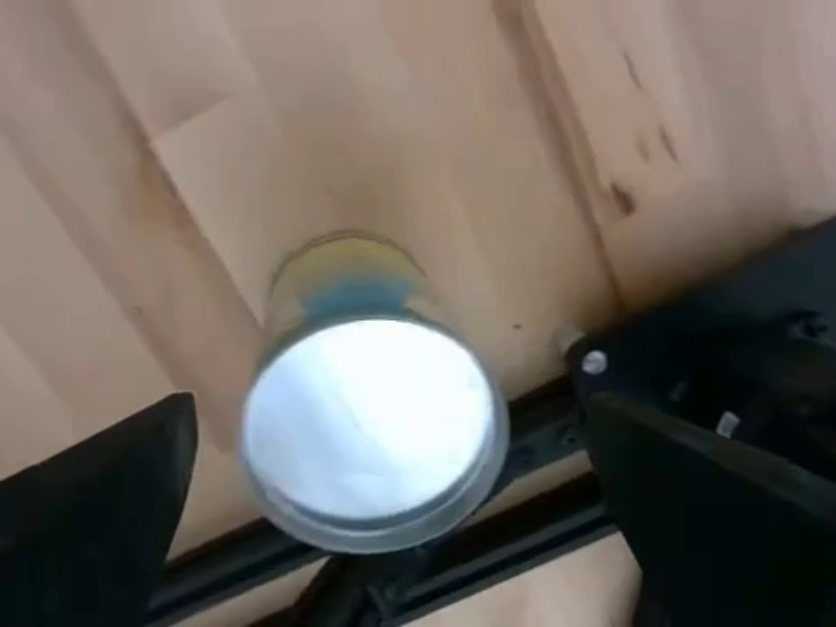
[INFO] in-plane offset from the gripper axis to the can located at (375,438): left by 0.3 cm; down by 1.9 cm
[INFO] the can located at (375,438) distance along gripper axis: 2.2 cm
